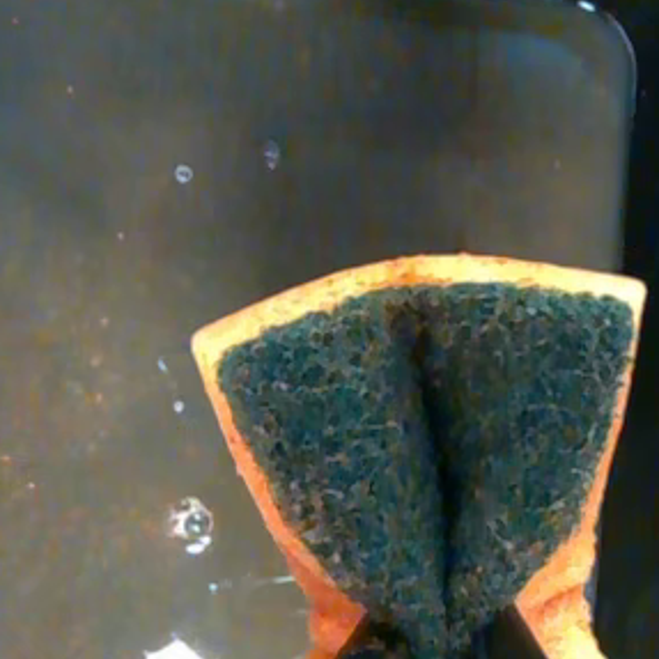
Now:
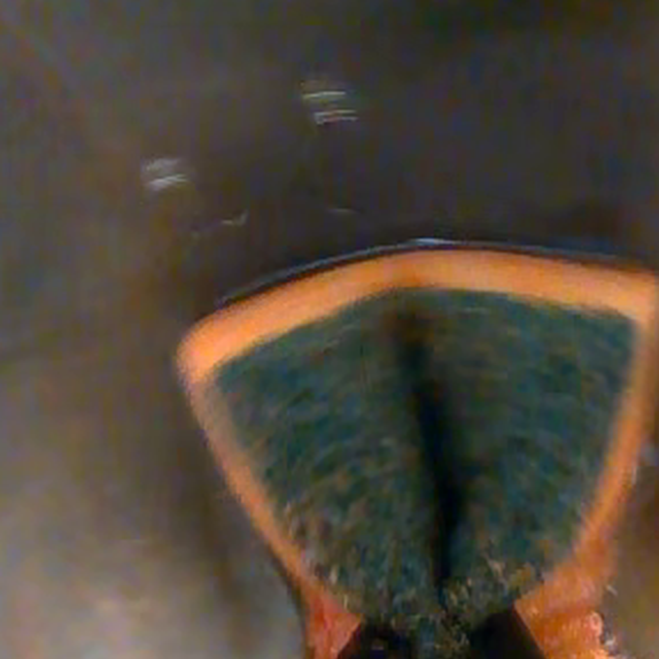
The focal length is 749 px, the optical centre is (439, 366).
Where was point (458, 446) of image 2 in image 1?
moved
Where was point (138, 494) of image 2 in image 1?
[127, 328]
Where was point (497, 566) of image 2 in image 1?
moved
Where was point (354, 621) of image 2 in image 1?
on the gripper
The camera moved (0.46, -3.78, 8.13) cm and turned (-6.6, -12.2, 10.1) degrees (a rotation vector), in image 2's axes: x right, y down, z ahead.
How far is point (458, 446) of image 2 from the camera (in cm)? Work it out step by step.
Match in image 1: it moved, so can't triangulate
Depth by eye ~ 9.1 cm
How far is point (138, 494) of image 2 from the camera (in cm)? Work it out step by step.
Match in image 1: (127, 328)
Lens distortion: small
Without the rotation = (127, 328) rotated by (6.6, 12.2, -10.1) degrees = (290, 285)
Parallax in y = 285 - 494 = -209 px
Pixels from centre = 285 - 366 = -81 px
Depth = (focal length * move down - pixels from centre * move ahead) / parallax = (749 * (-3.78) - (-81) * 8.13) / (-209) = (-2831.22 - (-658.53)) / (-209) = -2172.69 / (-209) = 10.4 cm
